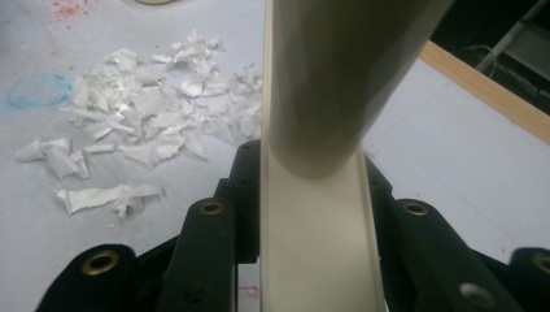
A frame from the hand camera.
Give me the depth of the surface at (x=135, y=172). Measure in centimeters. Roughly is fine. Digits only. 22
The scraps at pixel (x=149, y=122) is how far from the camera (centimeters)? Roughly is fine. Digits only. 24
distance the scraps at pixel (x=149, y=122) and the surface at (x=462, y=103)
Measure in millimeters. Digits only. 341
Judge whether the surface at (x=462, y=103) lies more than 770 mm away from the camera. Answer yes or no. no
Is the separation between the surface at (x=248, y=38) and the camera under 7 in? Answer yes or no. no
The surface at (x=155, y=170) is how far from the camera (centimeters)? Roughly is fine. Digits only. 22
